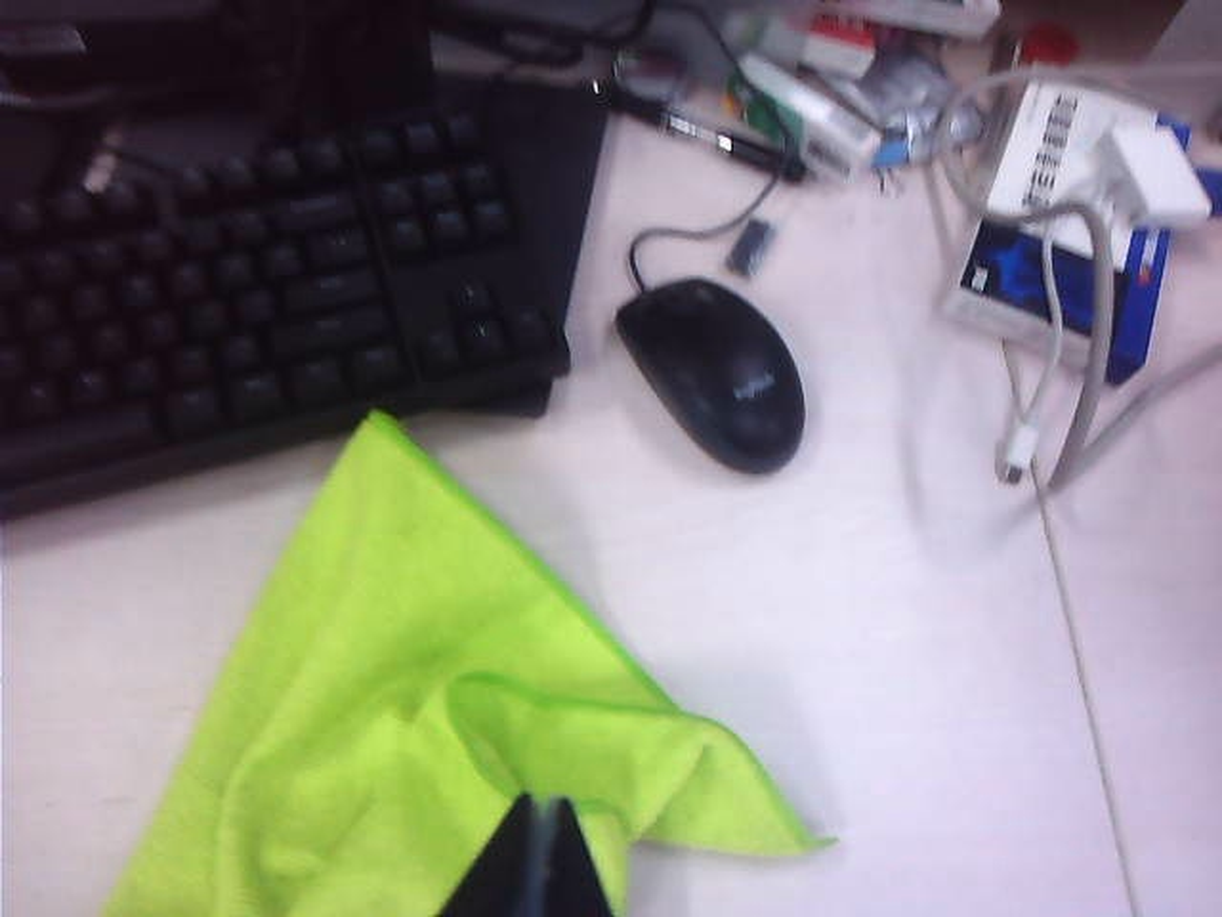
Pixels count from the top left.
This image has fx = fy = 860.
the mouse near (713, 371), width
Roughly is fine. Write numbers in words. six centimetres
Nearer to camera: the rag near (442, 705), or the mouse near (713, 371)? the rag
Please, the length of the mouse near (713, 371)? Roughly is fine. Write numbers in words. eleven centimetres
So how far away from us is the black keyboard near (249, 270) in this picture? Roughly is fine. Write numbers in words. thirty-seven centimetres
